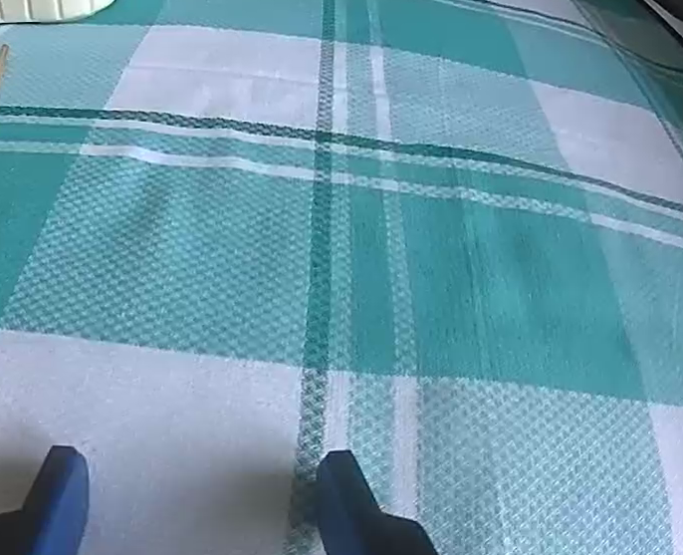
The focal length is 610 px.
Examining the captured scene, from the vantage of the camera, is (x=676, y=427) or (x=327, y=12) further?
(x=327, y=12)

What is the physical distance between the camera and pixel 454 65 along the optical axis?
0.268m

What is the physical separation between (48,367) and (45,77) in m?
0.137

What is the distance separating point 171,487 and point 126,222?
82 mm

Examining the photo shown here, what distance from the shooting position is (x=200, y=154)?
0.628 ft

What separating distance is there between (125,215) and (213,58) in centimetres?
10.0

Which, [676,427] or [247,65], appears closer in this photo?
[676,427]

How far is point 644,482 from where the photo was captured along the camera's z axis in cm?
14.1

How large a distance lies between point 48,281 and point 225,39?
5.87 inches

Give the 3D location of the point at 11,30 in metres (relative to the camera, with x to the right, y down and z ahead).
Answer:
(-0.145, -0.117, 0.235)

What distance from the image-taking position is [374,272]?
0.171 meters

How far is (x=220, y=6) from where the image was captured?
27.2 centimetres

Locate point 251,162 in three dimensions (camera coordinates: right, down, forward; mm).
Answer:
(-28, -37, 193)

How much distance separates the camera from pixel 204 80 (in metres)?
0.223

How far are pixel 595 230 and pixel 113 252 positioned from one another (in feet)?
0.527

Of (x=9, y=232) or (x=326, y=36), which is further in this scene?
(x=326, y=36)

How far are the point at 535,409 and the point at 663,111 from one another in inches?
9.09

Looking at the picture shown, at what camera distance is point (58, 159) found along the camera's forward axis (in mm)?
177

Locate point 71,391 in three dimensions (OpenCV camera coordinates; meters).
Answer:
(-0.060, 0.026, 0.127)

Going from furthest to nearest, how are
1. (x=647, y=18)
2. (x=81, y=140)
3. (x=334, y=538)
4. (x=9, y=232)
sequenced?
(x=647, y=18) > (x=81, y=140) > (x=9, y=232) > (x=334, y=538)

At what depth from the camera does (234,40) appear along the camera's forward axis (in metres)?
0.249

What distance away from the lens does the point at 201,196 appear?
7.03 inches

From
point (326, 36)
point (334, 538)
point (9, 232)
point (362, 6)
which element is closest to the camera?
point (334, 538)
